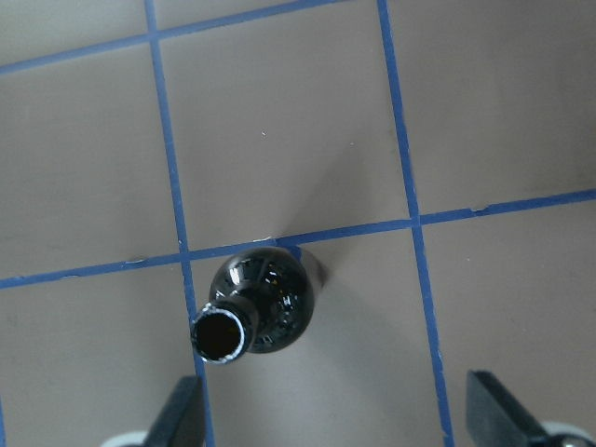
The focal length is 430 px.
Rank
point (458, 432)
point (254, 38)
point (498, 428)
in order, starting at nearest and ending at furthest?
point (498, 428) → point (458, 432) → point (254, 38)

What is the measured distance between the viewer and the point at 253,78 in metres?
0.45

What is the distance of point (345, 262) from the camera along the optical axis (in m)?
0.43

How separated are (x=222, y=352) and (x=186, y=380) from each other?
73mm

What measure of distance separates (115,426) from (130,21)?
0.44m

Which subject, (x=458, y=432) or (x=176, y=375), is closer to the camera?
(x=458, y=432)

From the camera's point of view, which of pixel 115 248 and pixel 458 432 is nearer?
pixel 458 432

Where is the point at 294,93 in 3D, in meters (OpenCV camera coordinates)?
(-0.009, -0.131, 0.443)

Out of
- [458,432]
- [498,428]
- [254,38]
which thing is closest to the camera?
[498,428]

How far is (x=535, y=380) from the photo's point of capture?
0.41 metres

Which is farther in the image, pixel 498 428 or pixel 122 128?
pixel 122 128

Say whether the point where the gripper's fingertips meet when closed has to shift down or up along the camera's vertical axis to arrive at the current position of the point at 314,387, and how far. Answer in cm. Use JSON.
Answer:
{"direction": "down", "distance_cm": 10.8}

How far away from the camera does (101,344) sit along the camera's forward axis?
0.46 metres

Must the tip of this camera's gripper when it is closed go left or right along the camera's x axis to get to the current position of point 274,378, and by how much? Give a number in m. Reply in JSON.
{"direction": "left", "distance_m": 0.041}

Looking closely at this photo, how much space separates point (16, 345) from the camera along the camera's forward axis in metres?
0.47

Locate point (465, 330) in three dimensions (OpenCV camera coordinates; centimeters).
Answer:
(15.6, 10.6, 41.6)

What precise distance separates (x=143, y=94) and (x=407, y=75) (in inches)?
10.95

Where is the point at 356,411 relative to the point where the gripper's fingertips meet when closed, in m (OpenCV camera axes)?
(0.041, 0.129, 0.267)

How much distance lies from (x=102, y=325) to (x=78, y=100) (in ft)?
0.81

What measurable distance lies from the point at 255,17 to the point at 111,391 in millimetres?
426

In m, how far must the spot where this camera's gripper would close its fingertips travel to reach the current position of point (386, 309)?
0.28

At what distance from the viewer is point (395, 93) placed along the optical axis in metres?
0.43

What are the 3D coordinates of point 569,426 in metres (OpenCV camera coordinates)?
(0.250, 0.194, 0.402)

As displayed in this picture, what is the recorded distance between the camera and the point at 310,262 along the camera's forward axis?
43.6 cm

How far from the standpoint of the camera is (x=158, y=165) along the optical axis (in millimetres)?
460

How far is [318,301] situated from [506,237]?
0.19 metres

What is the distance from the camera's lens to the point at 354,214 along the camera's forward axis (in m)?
0.43
